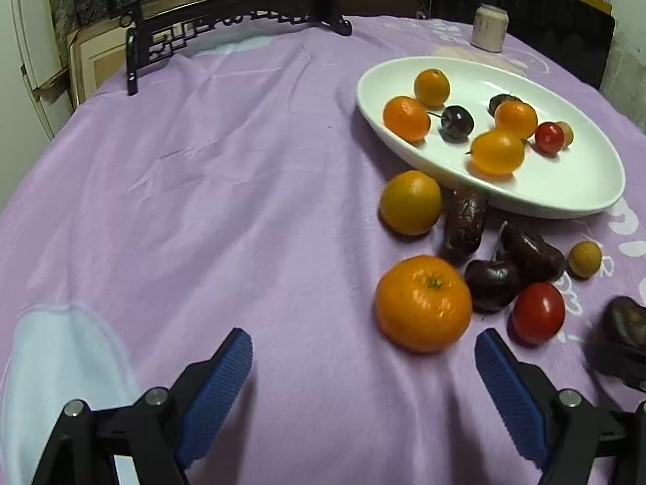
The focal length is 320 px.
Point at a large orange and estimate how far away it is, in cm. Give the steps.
Position in the image: (423, 302)
Edges: (389, 268), (455, 341)
Apparent size = √((455 - 389)² + (341 - 268)²) = 98 px
True size ≈ 4.4 cm
Depth = focal length × true size / apparent size = 320 × 4.4 / 98 = 14.4 cm
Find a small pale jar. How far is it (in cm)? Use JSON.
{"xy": [488, 28], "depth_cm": 47.2}
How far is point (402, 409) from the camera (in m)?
0.127
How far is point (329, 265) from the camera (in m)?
0.172
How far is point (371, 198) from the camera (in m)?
0.209
